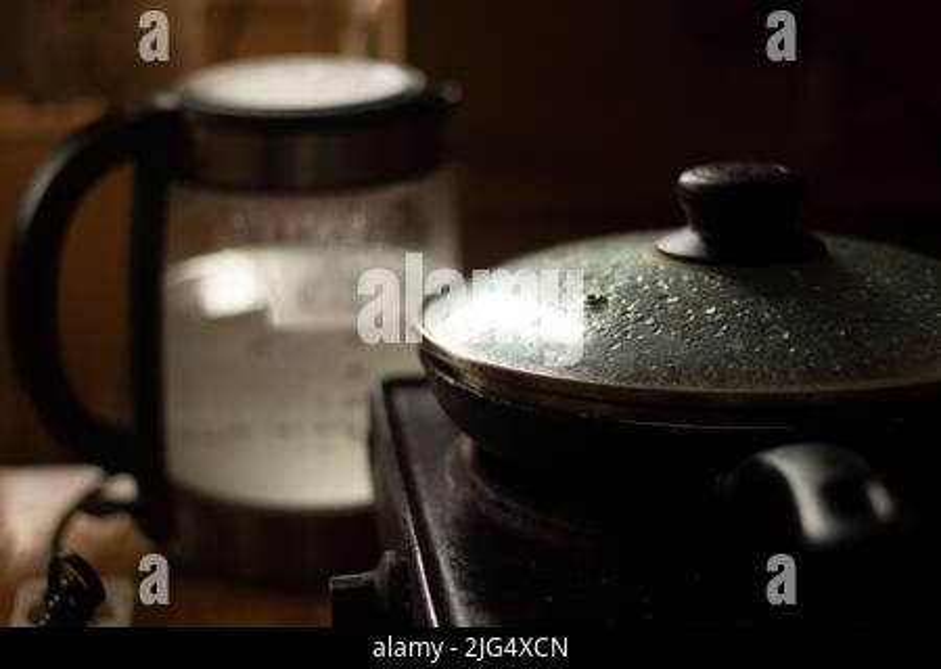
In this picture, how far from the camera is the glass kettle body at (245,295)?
95.3 cm
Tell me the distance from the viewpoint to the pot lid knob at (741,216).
74.5 cm
